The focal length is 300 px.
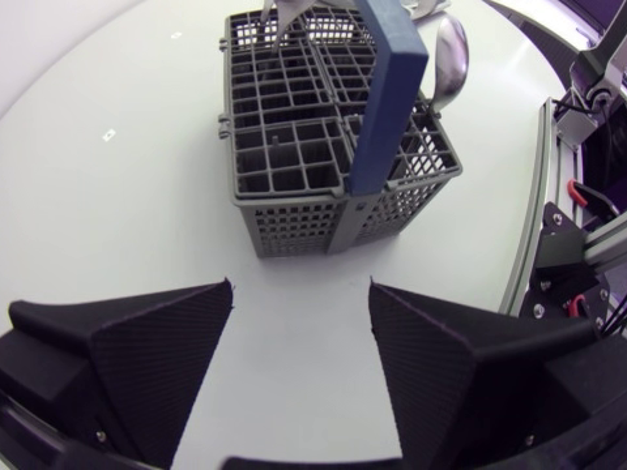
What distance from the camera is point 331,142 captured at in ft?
0.61

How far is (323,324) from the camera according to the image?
253mm

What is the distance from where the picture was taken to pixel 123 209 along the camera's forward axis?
0.27 meters

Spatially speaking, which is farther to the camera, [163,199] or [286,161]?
[163,199]

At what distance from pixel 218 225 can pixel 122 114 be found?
0.23 m

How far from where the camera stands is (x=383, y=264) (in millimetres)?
276

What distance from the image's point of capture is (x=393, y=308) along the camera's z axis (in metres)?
0.09

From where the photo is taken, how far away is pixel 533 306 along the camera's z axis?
0.727 ft

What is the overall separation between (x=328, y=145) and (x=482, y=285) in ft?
0.73

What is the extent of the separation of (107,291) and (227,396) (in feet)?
0.51

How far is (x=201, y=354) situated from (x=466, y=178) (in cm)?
34.1

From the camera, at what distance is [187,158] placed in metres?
0.30

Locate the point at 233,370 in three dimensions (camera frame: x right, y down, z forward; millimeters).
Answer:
(-69, 118, 232)

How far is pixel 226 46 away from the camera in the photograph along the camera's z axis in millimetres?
202

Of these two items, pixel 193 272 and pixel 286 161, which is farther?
pixel 193 272

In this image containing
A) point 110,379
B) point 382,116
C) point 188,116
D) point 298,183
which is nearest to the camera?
point 110,379

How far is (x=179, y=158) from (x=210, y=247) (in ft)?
0.38

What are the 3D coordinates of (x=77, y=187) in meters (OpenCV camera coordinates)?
(-0.292, -0.052, 0.277)

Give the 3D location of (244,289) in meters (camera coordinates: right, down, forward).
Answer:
(-0.061, 0.049, 0.258)

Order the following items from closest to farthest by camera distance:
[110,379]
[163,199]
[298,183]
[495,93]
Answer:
[110,379]
[298,183]
[163,199]
[495,93]

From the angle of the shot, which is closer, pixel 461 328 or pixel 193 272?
pixel 461 328

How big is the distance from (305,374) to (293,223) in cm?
13.3

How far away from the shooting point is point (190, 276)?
257mm
